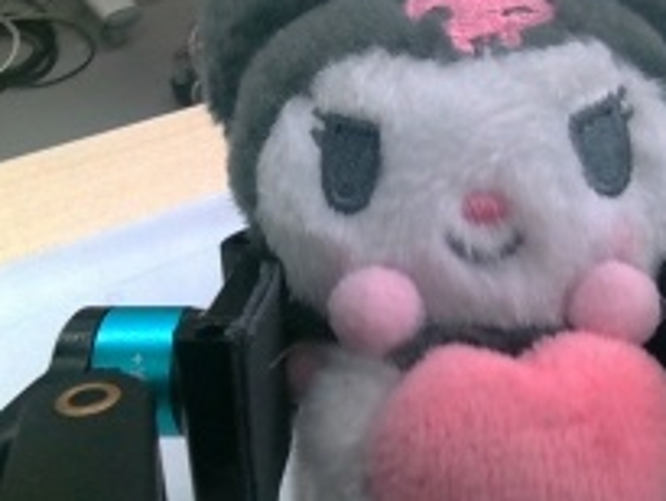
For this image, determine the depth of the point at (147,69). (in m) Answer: Close to 1.353 m.
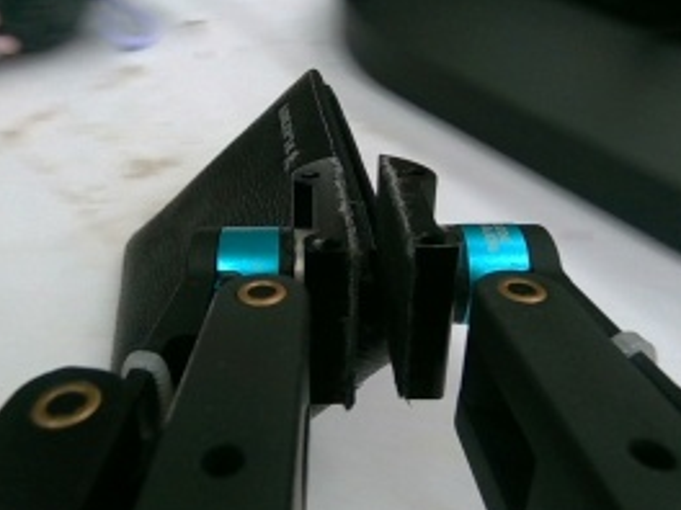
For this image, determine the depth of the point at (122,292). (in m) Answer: Close to 0.193 m.
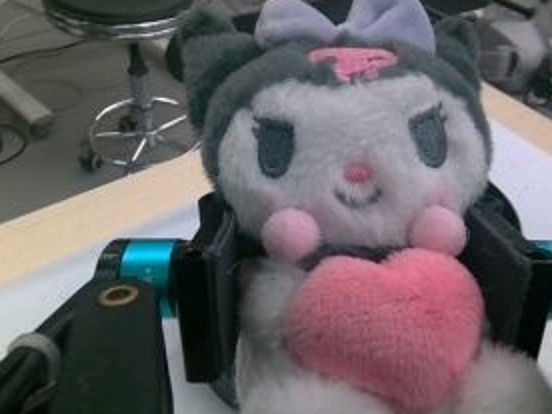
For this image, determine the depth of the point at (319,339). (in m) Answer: Close to 0.069 m.
